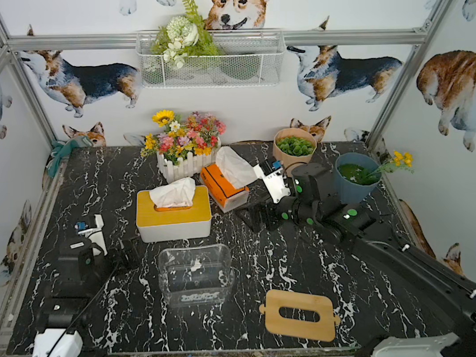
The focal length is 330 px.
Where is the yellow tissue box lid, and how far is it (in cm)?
(201, 209), 96.1 cm
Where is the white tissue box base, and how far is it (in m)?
(173, 231), 0.964 m
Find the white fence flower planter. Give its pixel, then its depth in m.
(182, 146), 1.035 m
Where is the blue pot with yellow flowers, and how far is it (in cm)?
(356, 176), 105.1 cm
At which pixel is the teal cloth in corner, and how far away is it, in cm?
(60, 148), 120.9 cm
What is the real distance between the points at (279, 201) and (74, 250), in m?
0.412
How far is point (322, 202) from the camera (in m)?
0.598
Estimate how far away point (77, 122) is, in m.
1.186
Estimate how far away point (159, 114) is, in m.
1.047
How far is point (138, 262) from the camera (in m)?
0.724
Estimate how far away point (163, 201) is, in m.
0.956
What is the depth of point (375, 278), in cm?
91.3
